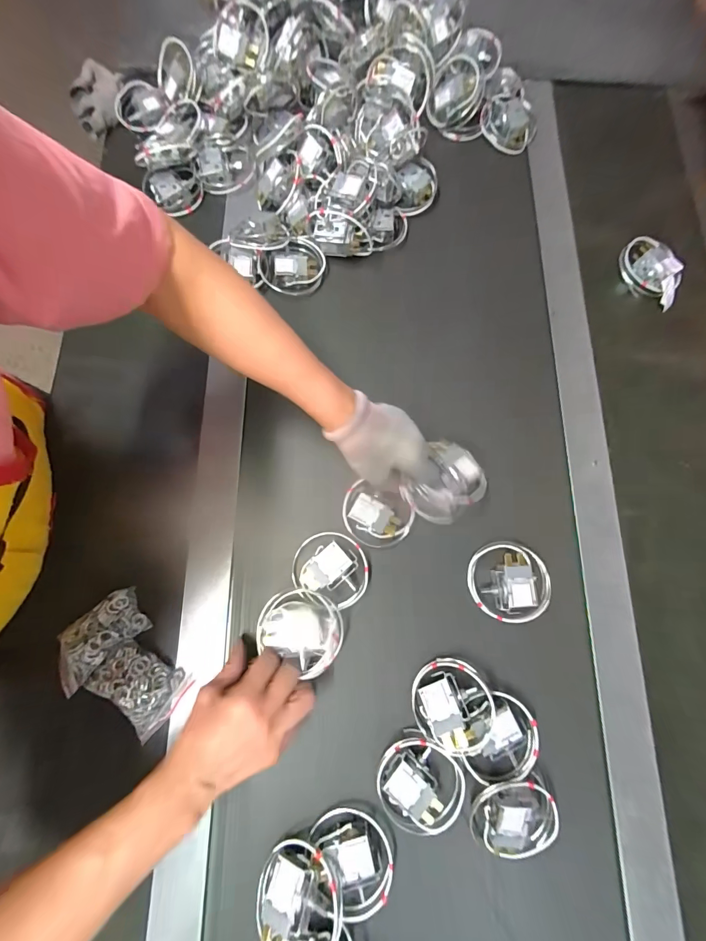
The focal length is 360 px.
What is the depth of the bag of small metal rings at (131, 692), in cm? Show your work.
Edge pixels: (105, 658), (170, 717)
Actual span: about 8.6 cm
Apparent span = sqrt((170 - 105)^2 + (717 - 658)^2) = 88 px
Depth = focal length * actual span / apparent span = 360 * 8.6 / 88 = 35.2 cm
